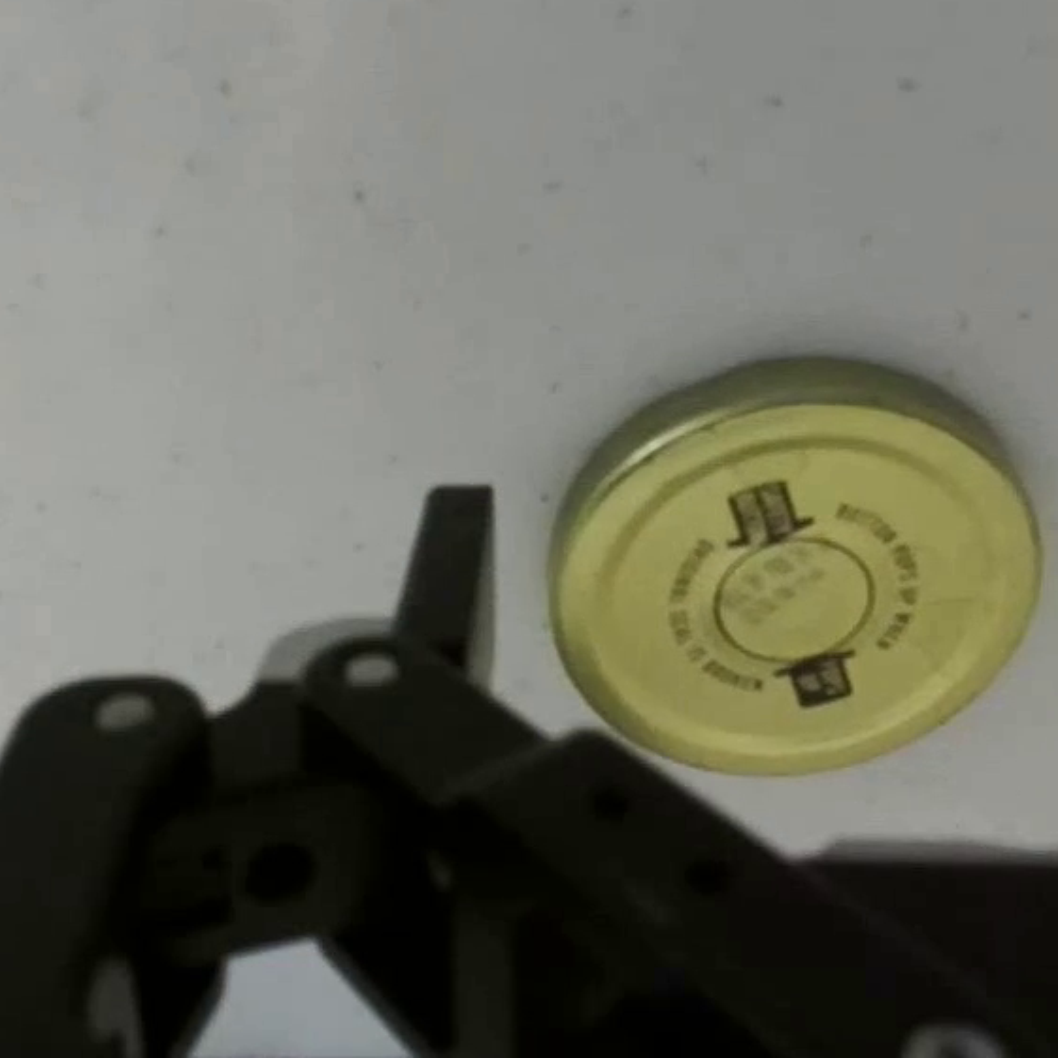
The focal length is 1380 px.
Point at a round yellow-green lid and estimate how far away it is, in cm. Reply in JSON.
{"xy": [796, 555], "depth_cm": 18.3}
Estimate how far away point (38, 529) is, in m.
0.183
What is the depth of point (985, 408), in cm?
18.3
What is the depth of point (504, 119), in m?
0.157
